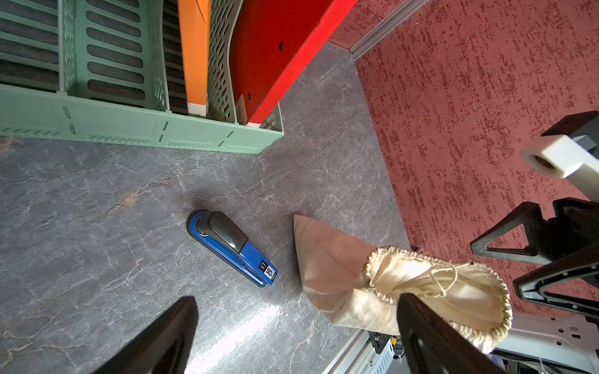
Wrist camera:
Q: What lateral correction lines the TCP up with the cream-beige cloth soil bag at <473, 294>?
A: 7.1 in right.
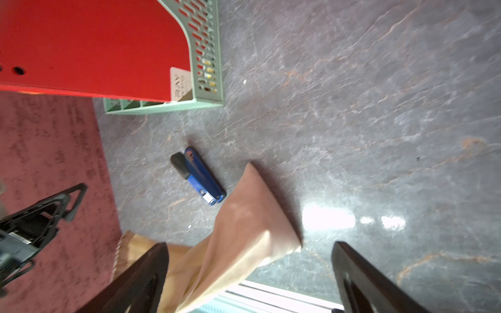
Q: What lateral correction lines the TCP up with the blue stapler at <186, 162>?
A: 5.8 in left.
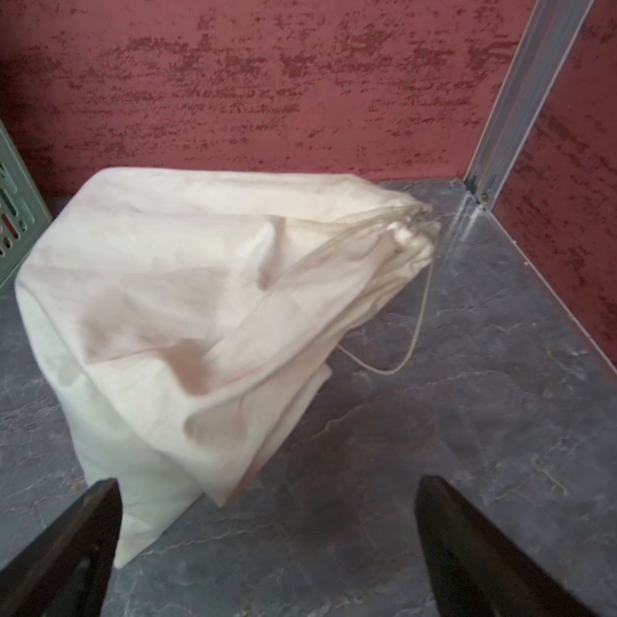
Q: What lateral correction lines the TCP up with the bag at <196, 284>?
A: 1.3 in left.
